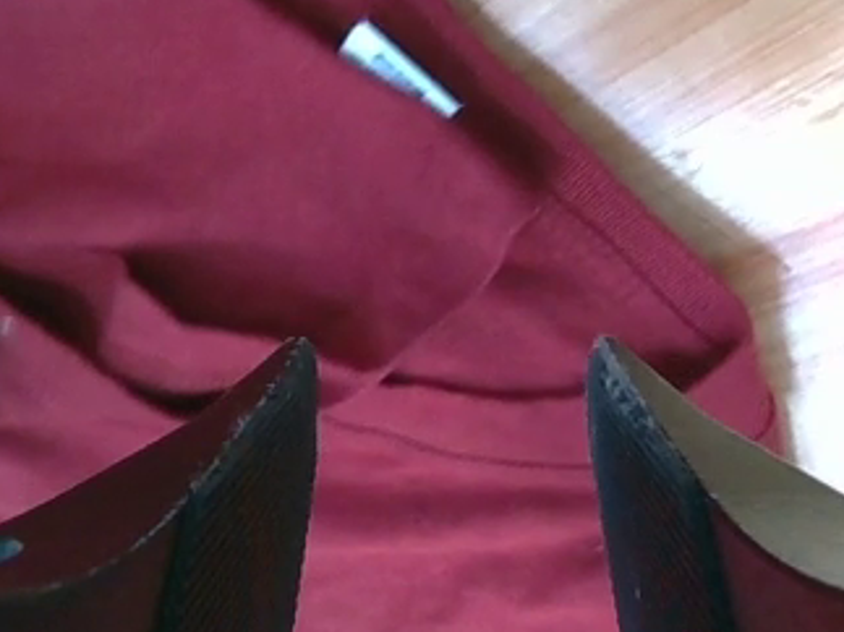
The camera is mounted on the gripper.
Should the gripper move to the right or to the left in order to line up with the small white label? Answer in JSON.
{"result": "left"}
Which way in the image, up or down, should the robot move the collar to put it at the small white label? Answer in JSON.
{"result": "up"}
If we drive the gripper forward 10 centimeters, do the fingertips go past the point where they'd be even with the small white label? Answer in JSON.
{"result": true}
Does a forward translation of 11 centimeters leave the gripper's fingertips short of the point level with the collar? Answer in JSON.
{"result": false}
